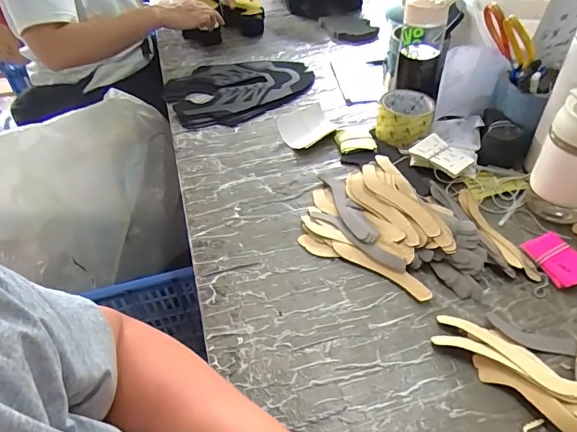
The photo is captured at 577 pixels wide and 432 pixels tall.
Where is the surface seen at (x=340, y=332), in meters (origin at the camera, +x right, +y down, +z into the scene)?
(0.057, 0.128, 0.479)

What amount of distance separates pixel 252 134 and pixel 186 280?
29.2 cm

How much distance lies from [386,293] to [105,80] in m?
0.932

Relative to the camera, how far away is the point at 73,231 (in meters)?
0.824

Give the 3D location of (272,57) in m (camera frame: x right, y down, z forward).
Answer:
(-0.036, -0.358, 0.987)

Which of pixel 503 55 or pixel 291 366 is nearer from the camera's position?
pixel 291 366

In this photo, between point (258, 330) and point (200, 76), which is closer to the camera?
point (258, 330)

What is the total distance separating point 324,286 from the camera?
52.6 cm

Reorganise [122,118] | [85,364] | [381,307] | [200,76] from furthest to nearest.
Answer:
1. [200,76]
2. [122,118]
3. [381,307]
4. [85,364]

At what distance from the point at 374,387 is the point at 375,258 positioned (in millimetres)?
162

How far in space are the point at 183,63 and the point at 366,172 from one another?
62.0 cm

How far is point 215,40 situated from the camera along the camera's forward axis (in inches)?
42.58

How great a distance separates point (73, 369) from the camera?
275 millimetres

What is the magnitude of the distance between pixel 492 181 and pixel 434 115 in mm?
143

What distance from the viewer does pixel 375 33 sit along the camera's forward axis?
100.6 centimetres

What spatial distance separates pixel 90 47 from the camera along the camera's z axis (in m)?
0.919

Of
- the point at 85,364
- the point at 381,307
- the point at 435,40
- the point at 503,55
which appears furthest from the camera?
the point at 435,40

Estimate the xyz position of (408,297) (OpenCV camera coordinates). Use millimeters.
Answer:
(140, 94, 509)

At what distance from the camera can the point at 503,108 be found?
0.655m

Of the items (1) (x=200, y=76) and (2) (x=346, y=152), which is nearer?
(2) (x=346, y=152)

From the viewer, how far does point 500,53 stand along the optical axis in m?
0.648

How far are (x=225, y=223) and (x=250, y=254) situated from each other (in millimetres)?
71

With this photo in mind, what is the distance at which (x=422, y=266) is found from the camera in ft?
1.759
